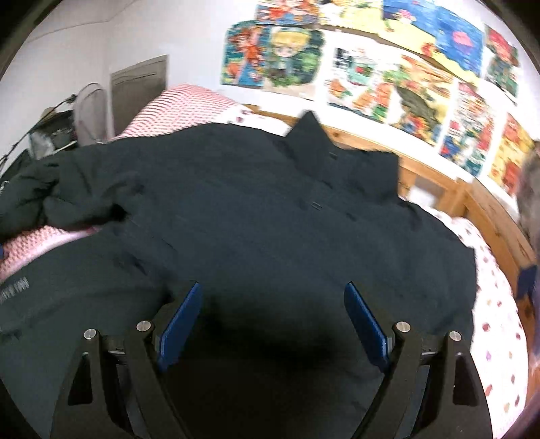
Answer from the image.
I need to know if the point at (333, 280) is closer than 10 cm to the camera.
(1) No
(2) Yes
1

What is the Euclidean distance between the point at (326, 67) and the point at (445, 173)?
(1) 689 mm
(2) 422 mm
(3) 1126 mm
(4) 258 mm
1

